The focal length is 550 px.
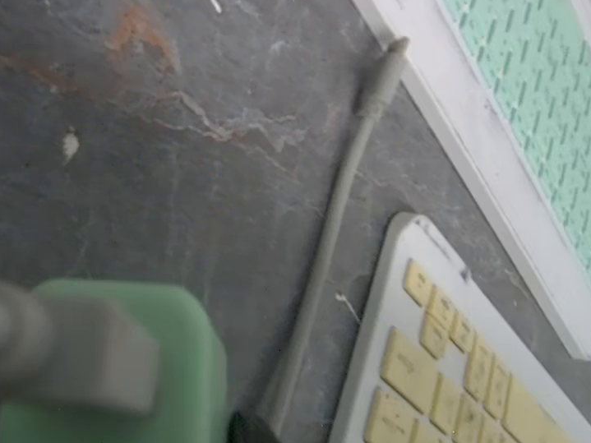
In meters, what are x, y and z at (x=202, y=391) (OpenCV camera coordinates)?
(-0.012, 0.020, 0.073)

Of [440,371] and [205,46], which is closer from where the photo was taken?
[205,46]

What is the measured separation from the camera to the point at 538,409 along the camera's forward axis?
0.888 ft

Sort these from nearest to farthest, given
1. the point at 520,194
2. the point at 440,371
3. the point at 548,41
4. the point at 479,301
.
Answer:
the point at 440,371 < the point at 479,301 < the point at 520,194 < the point at 548,41

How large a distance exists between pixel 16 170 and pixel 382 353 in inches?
4.81

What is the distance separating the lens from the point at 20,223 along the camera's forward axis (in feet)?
0.304

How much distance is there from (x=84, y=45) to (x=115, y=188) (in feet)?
0.093

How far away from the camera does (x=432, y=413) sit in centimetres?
20.3

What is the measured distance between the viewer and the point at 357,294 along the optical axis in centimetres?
17.9

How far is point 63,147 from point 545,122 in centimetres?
23.7

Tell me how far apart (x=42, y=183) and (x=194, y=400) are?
0.049 metres

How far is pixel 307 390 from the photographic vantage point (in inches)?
6.36

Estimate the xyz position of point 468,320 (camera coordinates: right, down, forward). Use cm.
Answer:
(5.4, 2.9, 22.2)

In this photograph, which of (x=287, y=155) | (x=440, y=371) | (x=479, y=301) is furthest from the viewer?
(x=479, y=301)

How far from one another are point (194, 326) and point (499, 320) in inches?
7.48

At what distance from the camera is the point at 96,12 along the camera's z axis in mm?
103

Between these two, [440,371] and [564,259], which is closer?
[440,371]

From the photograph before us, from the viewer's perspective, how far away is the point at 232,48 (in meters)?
0.135

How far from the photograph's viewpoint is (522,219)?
0.259m

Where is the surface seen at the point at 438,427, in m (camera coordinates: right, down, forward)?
(0.040, 0.059, 0.208)

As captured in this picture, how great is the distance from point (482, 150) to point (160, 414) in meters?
0.187

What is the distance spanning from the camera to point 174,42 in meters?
0.121

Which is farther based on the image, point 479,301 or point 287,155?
point 479,301
